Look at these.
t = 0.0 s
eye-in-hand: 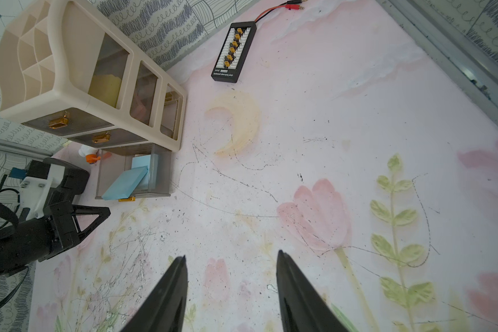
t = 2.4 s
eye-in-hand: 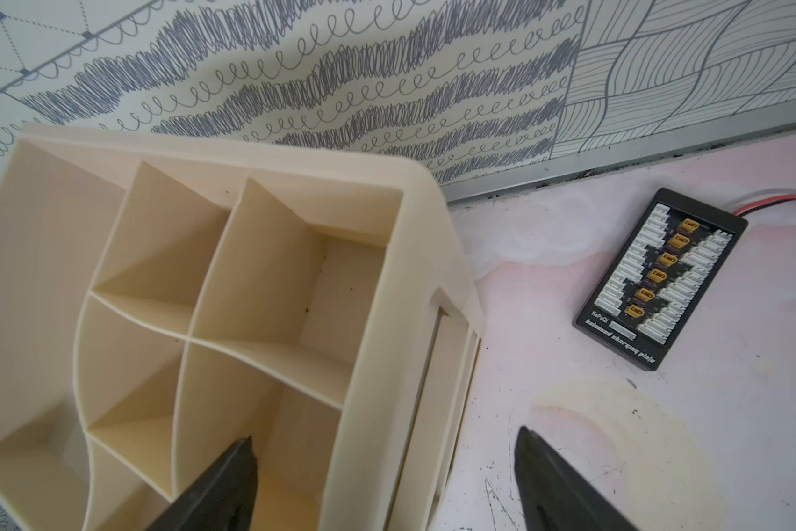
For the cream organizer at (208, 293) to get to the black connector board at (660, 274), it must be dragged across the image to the right.
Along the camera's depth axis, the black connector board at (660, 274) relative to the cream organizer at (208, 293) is farther.
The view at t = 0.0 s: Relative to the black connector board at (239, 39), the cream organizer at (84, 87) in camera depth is closer.
